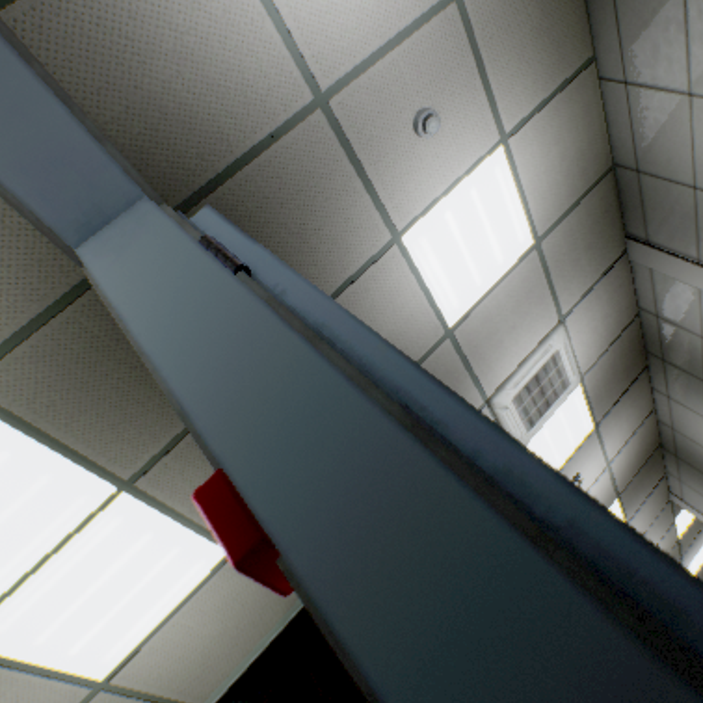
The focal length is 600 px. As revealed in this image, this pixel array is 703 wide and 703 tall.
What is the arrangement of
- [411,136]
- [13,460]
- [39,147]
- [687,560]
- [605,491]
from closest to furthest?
1. [39,147]
2. [13,460]
3. [411,136]
4. [605,491]
5. [687,560]

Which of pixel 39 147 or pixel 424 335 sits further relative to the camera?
pixel 424 335

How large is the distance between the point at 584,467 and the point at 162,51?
6199 millimetres

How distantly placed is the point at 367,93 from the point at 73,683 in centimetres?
368

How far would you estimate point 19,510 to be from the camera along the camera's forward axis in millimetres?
3129

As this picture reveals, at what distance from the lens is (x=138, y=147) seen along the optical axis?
257 centimetres

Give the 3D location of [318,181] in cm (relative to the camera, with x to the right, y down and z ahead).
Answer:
(-16, -91, 310)

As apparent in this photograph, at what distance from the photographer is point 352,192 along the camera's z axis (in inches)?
128

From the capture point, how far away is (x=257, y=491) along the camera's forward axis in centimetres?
80

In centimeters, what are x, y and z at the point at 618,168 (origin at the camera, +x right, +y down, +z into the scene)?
(220, -151, 451)

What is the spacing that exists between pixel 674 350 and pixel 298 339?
6.14 m

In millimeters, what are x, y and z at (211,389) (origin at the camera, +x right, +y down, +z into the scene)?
(-205, 51, 952)

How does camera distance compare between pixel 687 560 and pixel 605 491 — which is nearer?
pixel 605 491

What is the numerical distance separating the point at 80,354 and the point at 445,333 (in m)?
2.37

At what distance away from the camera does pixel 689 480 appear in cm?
834

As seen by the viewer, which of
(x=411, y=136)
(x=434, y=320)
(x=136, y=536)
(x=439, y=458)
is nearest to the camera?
(x=439, y=458)

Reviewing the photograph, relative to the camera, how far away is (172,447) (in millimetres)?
3451

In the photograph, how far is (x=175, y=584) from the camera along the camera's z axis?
3953 millimetres

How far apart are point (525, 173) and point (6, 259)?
3072 millimetres

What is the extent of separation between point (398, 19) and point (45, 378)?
7.88ft

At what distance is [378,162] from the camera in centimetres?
325

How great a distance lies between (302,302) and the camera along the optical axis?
1149 millimetres

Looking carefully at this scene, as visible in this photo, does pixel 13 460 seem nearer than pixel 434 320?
Yes
